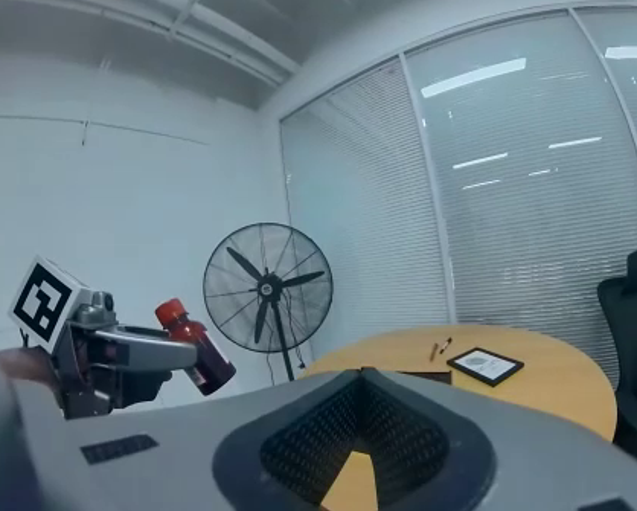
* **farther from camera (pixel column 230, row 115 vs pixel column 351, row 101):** pixel column 230, row 115
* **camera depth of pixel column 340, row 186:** 1.4 m
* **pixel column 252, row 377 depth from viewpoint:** 1.5 m
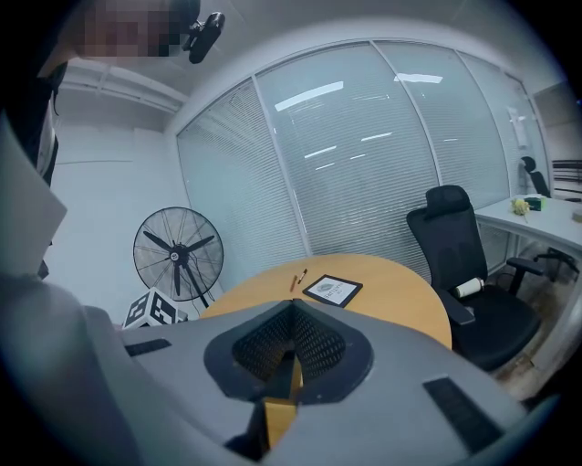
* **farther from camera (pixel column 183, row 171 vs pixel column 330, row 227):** pixel column 183, row 171
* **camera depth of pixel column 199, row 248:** 1.0 m
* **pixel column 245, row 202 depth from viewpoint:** 1.1 m
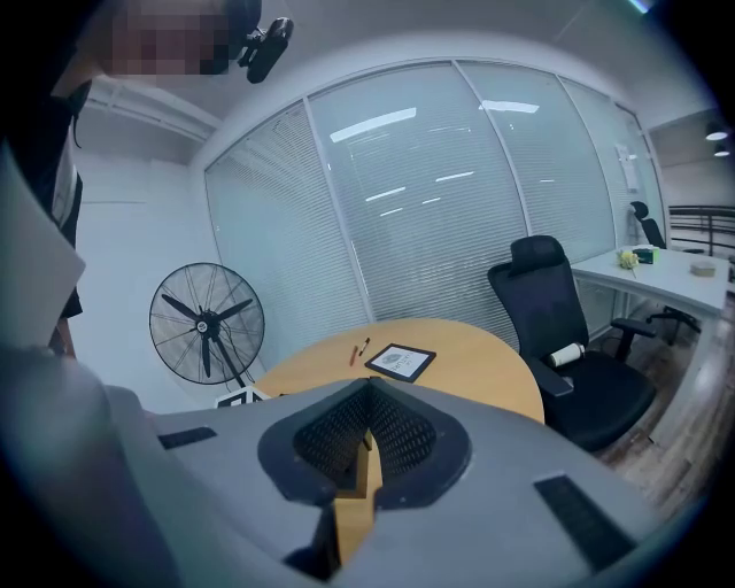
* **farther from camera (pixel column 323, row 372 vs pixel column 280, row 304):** pixel column 280, row 304
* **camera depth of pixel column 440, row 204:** 0.9 m
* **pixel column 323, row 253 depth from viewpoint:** 1.0 m
